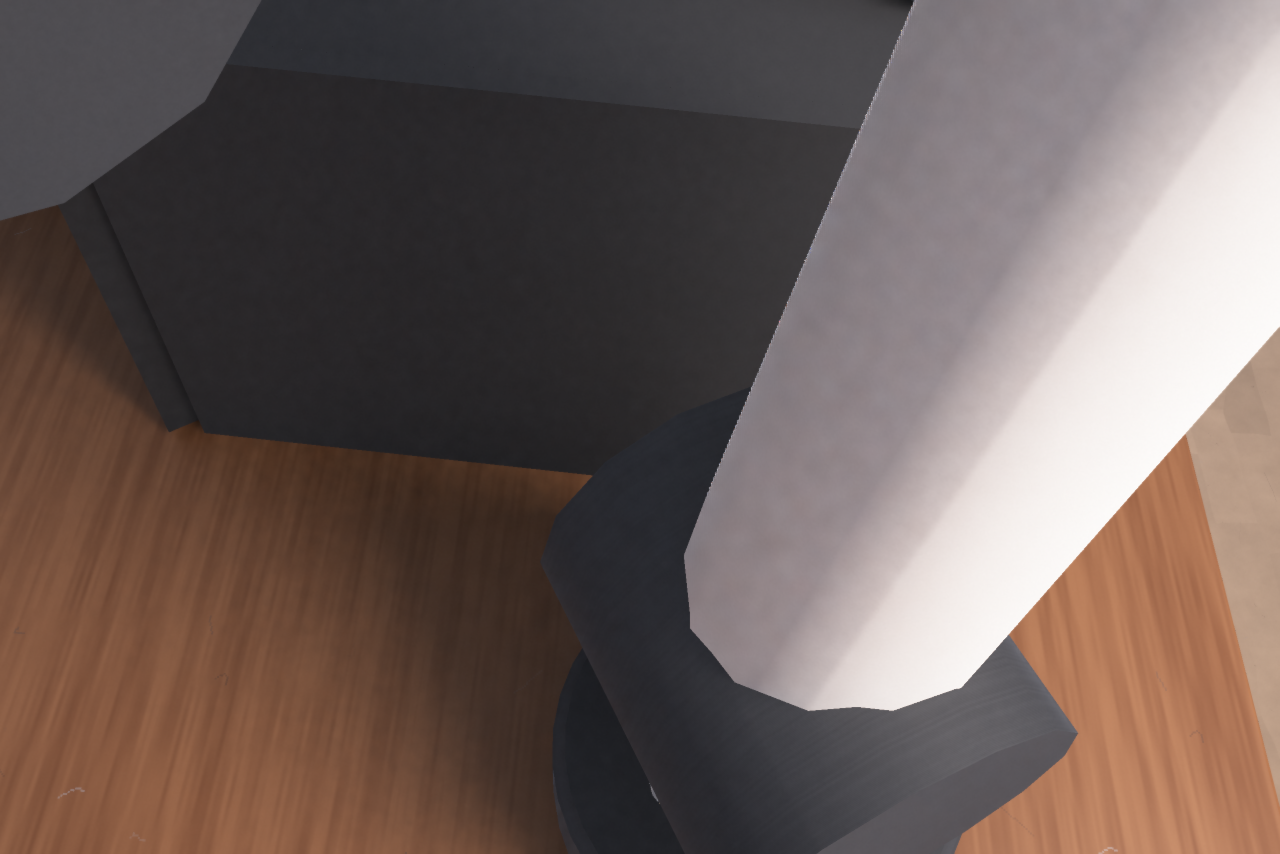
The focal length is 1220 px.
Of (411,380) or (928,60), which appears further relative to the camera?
(411,380)

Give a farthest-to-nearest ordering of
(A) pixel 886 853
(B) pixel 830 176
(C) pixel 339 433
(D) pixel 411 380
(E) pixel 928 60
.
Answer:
1. (C) pixel 339 433
2. (D) pixel 411 380
3. (B) pixel 830 176
4. (A) pixel 886 853
5. (E) pixel 928 60

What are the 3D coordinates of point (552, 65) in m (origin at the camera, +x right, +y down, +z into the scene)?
(-0.024, -0.098, 0.331)

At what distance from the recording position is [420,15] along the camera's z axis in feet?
1.119

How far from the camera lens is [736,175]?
0.339m

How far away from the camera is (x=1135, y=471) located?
20.8 centimetres

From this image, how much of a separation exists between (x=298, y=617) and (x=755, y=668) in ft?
0.724

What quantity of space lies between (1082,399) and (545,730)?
0.272 metres

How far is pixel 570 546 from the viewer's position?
1.048 feet

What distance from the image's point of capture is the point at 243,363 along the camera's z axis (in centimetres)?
43.7

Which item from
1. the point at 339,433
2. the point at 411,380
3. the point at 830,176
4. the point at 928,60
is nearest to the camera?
the point at 928,60

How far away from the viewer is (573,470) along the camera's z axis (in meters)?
0.474

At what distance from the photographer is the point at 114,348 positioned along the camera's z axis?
0.500 metres

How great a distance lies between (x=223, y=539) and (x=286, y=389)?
6.1cm

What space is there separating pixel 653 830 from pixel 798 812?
11.0 cm

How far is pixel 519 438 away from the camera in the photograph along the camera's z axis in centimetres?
45.9

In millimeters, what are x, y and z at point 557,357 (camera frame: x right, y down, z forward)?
(-28, -24, 416)

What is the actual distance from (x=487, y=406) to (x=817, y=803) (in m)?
0.221

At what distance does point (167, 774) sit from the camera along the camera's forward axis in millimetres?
403

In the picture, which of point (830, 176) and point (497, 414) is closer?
point (830, 176)

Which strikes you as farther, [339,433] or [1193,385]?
[339,433]

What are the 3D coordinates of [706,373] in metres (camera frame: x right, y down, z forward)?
(0.023, -0.018, 0.415)

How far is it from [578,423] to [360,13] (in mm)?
165
